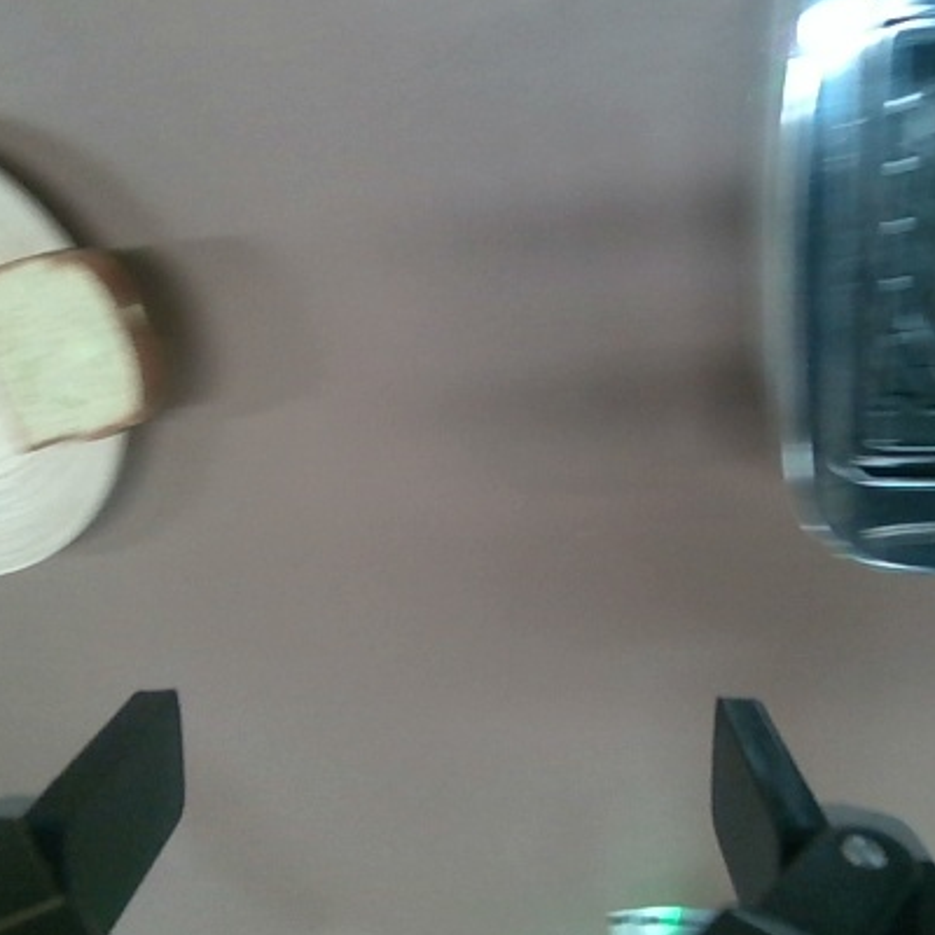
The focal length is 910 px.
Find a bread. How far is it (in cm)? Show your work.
Location: (59, 326)
Endpoints: (33, 259), (96, 437)
Size in the image = √((96 − 33)² + (437 − 259)²) = 189 px
Real size ≈ 11.5 cm
Depth = focal length × real size / size in the image = 910 × 11.5 / 189 = 55.4 cm
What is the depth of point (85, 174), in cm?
54.6
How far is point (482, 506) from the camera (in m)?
0.57
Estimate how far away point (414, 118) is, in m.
0.50
